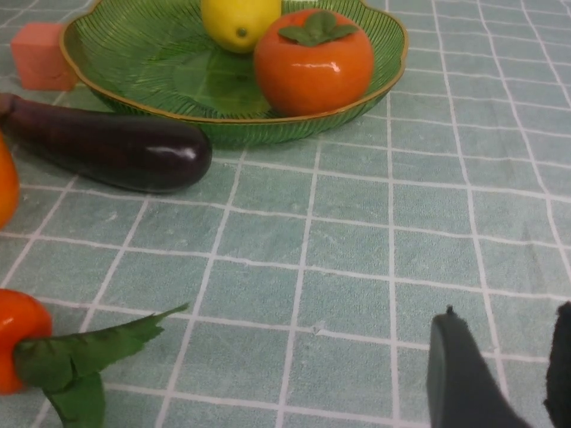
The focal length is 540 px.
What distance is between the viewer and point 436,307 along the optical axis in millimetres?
266

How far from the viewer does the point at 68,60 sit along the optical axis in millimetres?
359

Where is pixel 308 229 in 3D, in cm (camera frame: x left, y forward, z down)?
(-1.3, 30.5, 0.9)

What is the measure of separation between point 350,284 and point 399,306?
27mm

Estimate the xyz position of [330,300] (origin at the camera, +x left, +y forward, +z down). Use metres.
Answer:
(-0.022, 0.267, 0.043)

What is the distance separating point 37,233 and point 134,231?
0.167 ft

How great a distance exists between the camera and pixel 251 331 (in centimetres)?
25.2

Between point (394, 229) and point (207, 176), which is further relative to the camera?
point (207, 176)

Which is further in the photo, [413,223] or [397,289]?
[413,223]

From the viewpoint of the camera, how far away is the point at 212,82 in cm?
42.3

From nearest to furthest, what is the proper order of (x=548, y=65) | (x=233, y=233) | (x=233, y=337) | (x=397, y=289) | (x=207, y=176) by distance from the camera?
1. (x=233, y=337)
2. (x=397, y=289)
3. (x=233, y=233)
4. (x=207, y=176)
5. (x=548, y=65)

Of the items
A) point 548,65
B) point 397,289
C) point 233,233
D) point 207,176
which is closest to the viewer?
point 397,289

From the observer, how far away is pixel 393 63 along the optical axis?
39.3 centimetres

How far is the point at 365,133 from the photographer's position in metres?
0.38

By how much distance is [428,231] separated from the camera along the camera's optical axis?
30.6 centimetres

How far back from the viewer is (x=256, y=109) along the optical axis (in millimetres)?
395

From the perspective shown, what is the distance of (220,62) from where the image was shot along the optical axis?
44.6cm

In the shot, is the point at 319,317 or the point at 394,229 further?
the point at 394,229

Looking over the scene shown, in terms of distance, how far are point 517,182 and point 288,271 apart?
0.17 m

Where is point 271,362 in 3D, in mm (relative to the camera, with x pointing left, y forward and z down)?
(6, 240, 67)

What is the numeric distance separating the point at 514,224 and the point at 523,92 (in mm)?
166

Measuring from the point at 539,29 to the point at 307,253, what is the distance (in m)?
0.39

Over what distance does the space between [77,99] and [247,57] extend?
13.9 centimetres
